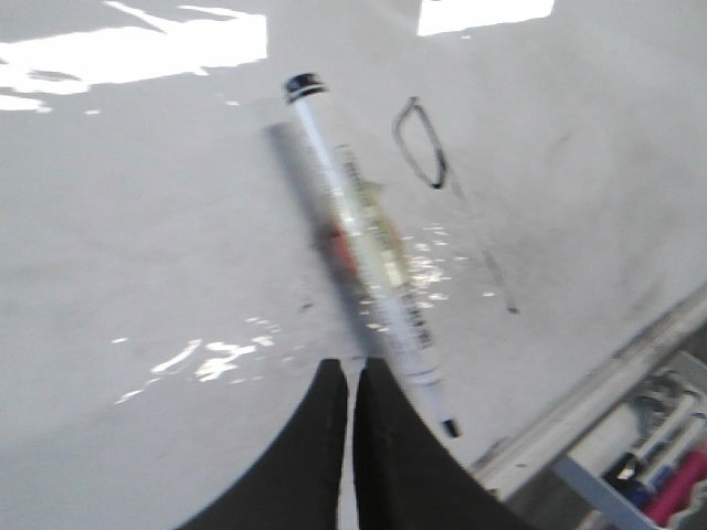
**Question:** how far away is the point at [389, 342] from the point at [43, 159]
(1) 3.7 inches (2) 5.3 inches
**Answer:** (2)

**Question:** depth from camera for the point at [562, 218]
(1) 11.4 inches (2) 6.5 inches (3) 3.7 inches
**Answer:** (1)

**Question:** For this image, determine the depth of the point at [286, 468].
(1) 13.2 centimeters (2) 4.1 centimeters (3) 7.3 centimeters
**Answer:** (3)

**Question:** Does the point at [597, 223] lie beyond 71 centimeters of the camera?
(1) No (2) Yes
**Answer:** (1)

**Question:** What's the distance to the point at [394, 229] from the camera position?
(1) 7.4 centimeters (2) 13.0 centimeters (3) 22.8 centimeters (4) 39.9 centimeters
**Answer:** (3)

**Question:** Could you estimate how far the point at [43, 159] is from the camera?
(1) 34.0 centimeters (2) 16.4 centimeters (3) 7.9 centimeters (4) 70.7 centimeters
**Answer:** (2)

